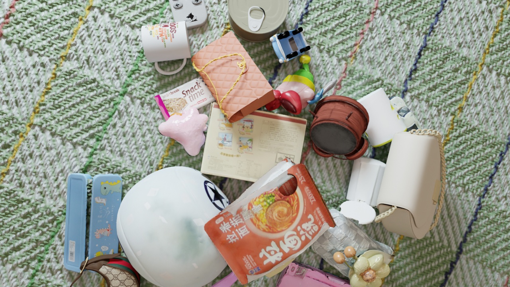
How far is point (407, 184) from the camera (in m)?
0.705
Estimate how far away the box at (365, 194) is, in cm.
77.4
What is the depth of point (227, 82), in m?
0.727
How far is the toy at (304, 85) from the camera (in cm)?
78.3
